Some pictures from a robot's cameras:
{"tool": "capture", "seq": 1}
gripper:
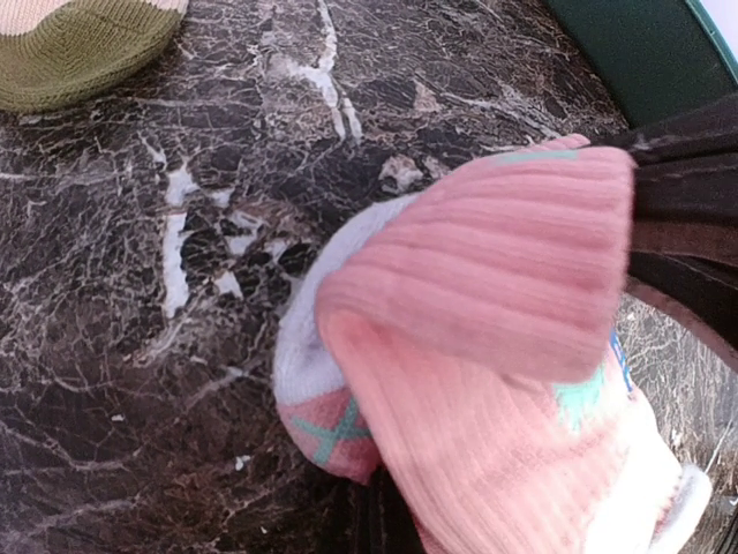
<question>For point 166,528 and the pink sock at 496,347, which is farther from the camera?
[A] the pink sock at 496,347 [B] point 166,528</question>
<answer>B</answer>
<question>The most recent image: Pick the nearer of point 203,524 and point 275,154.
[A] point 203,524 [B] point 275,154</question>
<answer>A</answer>
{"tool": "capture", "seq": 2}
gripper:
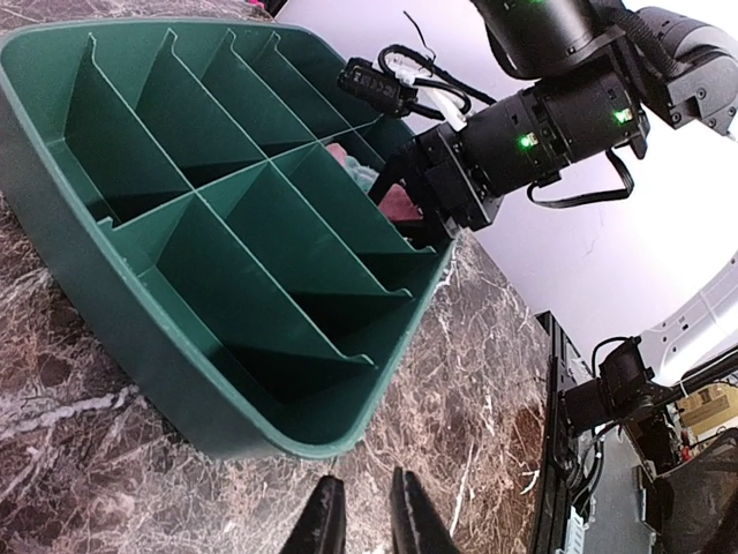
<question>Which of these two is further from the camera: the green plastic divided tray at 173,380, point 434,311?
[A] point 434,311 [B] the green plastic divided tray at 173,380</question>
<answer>A</answer>
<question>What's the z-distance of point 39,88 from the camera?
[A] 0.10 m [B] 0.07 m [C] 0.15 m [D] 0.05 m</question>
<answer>C</answer>
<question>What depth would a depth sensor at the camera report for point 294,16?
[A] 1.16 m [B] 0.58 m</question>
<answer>B</answer>
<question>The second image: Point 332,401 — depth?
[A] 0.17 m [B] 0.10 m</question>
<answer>A</answer>
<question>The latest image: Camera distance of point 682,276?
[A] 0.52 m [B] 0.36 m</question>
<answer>A</answer>
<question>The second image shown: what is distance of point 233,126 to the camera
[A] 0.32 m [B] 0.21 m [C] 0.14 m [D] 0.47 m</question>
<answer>B</answer>
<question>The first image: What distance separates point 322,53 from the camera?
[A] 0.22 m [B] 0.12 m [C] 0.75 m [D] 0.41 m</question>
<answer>B</answer>
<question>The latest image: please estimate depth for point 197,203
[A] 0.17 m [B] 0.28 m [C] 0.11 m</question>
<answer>A</answer>
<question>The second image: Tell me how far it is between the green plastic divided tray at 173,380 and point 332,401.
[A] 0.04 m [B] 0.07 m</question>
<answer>B</answer>
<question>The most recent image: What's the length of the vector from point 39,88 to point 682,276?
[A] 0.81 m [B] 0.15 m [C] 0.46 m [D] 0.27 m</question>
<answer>A</answer>
